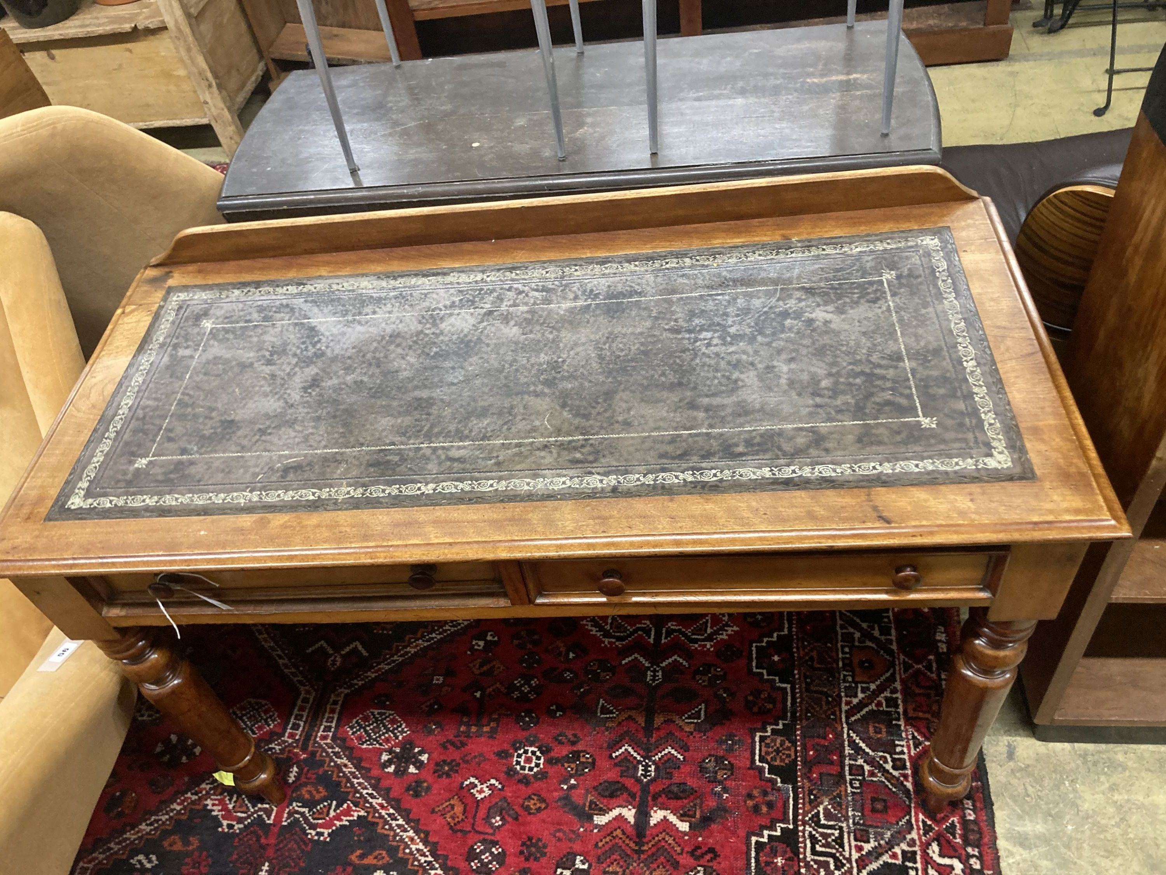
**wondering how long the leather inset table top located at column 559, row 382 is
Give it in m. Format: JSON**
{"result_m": 1.11}

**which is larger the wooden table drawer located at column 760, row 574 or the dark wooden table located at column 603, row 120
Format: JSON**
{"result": "dark wooden table"}

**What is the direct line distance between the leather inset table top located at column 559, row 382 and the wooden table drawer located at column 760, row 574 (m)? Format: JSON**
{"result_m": 0.35}

